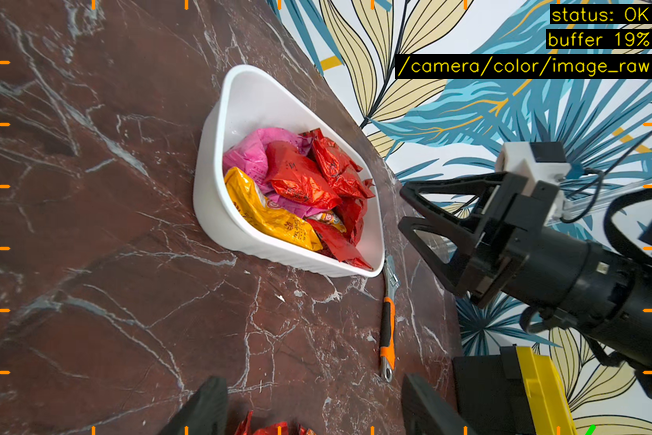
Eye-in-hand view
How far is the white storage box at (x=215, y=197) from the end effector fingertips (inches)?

5.6

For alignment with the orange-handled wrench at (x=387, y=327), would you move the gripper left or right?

right

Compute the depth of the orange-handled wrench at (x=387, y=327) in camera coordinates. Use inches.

16.3

